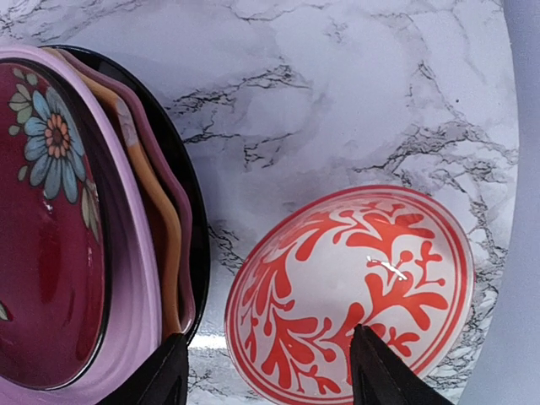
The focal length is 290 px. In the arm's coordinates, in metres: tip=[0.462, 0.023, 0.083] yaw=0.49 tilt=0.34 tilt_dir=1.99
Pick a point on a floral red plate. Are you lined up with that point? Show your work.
Floral red plate: at (51, 240)
Spot straight below the gripper: (265, 297)
Offset right in the image ≈ -0.088 m
Offset up in the image ≈ 0.035 m
Image right, in the arm's axes = (cos(yaw), sin(yaw)) = (cos(0.49), sin(0.49)) = (0.882, 0.471)
Image up, in the arm's axes = (-sin(yaw), cos(yaw)) = (-0.471, 0.882)
Move = offset right × image right + offset up × image up = -0.088 × (0.882, 0.471) + 0.035 × (-0.471, 0.882) = (-0.094, -0.011) m
New position = tip + move = (0.462, 0.023) + (-0.094, -0.011) = (0.368, 0.012) m
Length of the move = √((-0.094)² + (-0.011)²) = 0.095 m
Lined up (within 0.02 m)? 0.095 ≥ 0.02, so no
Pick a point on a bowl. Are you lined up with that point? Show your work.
Bowl: at (377, 256)
Spot straight below the gripper: (265, 297)
Offset right in the image ≈ 0.058 m
Offset up in the image ≈ 0.015 m
Image right, in the arm's axes = (cos(yaw), sin(yaw)) = (cos(0.49), sin(0.49)) = (0.882, 0.471)
Image up, in the arm's axes = (-sin(yaw), cos(yaw)) = (-0.471, 0.882)
Move = offset right × image right + offset up × image up = 0.058 × (0.882, 0.471) + 0.015 × (-0.471, 0.882) = (0.044, 0.041) m
New position = tip + move = (0.462, 0.023) + (0.044, 0.041) = (0.506, 0.064) m
Length of the move = √(0.044² + 0.041²) = 0.060 m
Lined up (within 0.02 m)? 0.060 ≥ 0.02, so no
